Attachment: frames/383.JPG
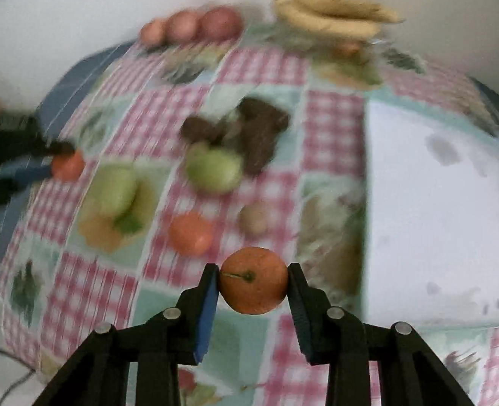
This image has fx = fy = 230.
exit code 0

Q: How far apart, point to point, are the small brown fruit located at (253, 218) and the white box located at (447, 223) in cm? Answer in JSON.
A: {"value_cm": 19.3}
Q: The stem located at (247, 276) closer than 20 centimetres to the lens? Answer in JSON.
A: {"value": true}
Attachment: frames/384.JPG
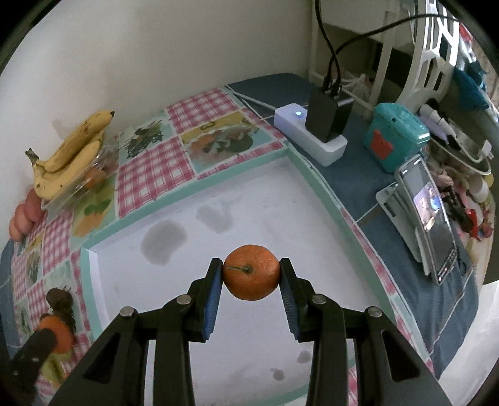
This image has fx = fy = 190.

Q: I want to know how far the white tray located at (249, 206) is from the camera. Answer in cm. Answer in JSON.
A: {"value_cm": 21.2}
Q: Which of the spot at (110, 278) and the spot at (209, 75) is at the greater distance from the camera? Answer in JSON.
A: {"value": "spot at (209, 75)"}
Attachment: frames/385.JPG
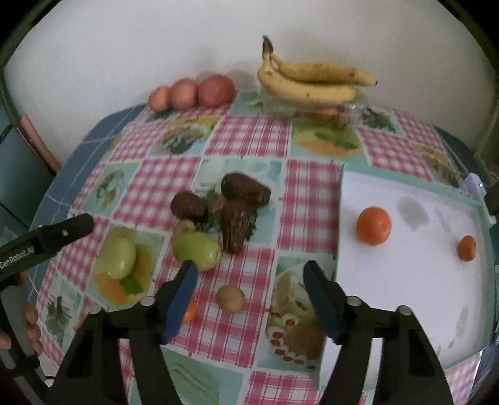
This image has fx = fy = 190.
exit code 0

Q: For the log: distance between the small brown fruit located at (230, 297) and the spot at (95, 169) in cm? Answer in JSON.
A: {"value_cm": 41.1}
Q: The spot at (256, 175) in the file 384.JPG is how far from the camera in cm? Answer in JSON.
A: {"value_cm": 22.3}
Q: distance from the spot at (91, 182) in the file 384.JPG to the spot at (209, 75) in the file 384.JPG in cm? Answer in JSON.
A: {"value_cm": 32.2}
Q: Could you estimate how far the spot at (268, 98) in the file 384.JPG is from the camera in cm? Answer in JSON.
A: {"value_cm": 32.7}
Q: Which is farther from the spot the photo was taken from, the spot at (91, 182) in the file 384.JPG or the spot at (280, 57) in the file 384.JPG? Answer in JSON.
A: {"value": "spot at (280, 57) in the file 384.JPG"}
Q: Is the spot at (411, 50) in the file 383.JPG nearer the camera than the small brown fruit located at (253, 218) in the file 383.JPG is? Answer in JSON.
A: {"value": false}
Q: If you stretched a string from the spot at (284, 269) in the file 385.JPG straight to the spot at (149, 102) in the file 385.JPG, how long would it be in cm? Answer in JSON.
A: {"value_cm": 47.7}
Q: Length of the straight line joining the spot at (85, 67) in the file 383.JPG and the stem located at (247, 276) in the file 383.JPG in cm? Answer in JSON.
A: {"value_cm": 69.4}
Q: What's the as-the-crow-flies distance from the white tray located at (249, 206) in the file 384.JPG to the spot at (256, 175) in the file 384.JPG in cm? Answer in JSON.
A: {"value_cm": 3.9}
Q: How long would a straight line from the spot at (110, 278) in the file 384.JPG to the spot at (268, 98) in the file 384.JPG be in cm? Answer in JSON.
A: {"value_cm": 40.1}
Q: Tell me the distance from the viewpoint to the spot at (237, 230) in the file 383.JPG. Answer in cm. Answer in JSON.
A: {"value_cm": 19.4}
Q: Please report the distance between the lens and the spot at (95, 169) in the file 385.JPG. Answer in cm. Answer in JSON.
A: {"value_cm": 32.3}
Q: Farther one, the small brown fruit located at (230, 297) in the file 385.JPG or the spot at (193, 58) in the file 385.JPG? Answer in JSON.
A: {"value": "spot at (193, 58) in the file 385.JPG"}
